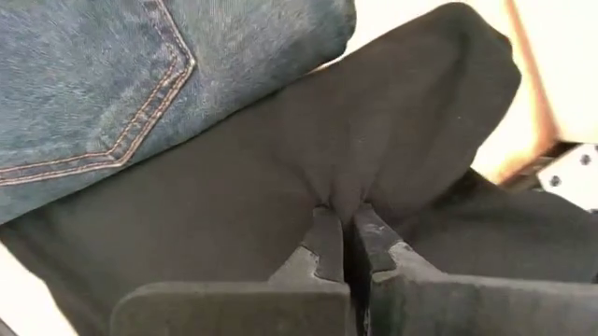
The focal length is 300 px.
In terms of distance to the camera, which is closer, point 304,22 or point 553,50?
point 304,22

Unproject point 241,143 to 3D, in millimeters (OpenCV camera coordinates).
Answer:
(-35, -15, 167)

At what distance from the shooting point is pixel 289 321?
34 mm

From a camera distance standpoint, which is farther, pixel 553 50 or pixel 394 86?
pixel 553 50

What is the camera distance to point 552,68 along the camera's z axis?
8.94 inches

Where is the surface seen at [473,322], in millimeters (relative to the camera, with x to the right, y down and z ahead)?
(20, 18, 35)

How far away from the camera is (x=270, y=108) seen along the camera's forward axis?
0.553ft

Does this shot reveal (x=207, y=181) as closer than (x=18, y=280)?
Yes

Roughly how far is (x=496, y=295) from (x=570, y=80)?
0.270 m

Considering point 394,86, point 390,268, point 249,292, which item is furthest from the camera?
point 394,86

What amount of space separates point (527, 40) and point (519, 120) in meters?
0.065

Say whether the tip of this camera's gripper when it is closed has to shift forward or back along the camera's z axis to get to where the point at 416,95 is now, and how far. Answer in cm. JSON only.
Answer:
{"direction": "forward", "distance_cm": 4.0}

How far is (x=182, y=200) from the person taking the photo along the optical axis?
163 mm

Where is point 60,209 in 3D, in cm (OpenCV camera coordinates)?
(-13.9, 2.2, 16.8)

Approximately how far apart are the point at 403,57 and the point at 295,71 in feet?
0.188

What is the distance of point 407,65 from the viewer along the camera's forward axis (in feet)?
0.500

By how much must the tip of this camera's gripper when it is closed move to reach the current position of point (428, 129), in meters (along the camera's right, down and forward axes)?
(0.052, -0.039, 0.041)

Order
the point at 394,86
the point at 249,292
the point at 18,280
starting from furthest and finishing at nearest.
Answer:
the point at 18,280
the point at 394,86
the point at 249,292

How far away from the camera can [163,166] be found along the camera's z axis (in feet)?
0.552

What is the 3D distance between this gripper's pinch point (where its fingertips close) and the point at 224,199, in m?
0.074

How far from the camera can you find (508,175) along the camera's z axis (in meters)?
0.261

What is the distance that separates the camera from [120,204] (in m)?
0.165

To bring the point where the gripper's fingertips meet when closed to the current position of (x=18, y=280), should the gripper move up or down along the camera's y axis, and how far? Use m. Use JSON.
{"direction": "down", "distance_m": 0.060}

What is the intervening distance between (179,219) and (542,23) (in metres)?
0.280

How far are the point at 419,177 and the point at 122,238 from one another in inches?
6.27

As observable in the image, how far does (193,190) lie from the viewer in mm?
164

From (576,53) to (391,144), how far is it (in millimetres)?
176
